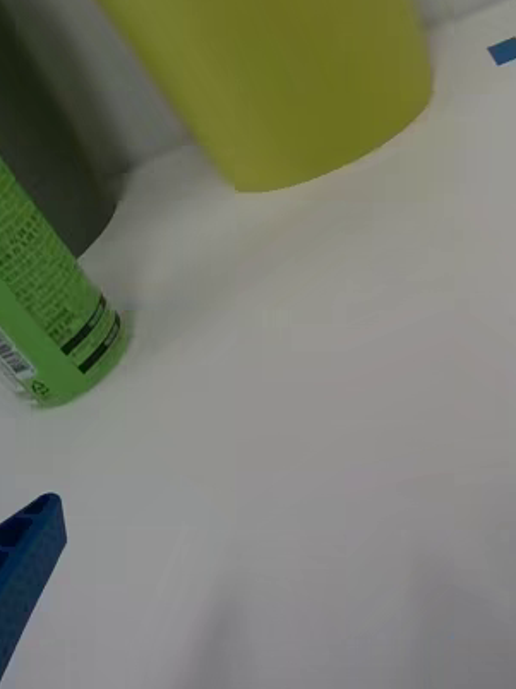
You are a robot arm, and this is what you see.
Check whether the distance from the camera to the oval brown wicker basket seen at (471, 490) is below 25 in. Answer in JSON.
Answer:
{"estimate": null}
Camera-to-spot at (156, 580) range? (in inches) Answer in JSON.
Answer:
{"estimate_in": 8.8}
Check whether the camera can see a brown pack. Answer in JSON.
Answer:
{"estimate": false}
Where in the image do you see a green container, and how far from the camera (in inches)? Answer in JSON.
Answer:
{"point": [9, 259], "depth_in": 11.5}
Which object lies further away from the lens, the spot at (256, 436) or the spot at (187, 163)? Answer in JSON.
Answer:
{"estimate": "spot at (187, 163)"}
